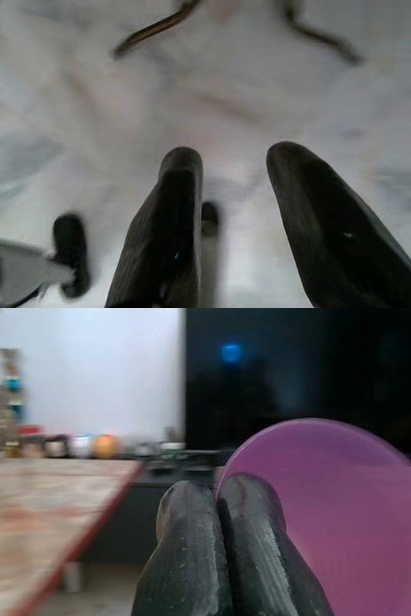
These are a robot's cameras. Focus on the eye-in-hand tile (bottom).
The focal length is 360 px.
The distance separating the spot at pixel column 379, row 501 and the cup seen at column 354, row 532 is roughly 0.016 metres.
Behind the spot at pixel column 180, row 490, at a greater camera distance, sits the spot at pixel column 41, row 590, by 0.299 metres.
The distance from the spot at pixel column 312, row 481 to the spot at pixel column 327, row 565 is 0.035 metres.
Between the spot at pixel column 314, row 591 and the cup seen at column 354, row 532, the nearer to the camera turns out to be the spot at pixel column 314, row 591.
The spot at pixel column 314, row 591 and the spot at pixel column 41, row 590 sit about 0.410 metres from each other.
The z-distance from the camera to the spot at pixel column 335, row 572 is 0.138 metres.
